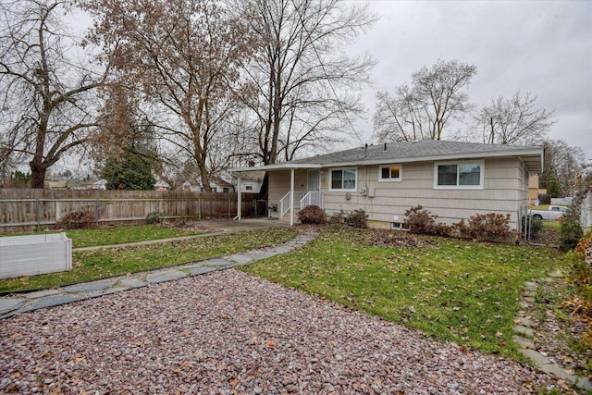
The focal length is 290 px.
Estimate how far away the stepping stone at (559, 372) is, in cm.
265.4
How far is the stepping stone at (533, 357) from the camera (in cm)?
287.7
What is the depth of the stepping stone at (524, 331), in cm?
340.6
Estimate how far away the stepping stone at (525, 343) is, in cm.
314.8
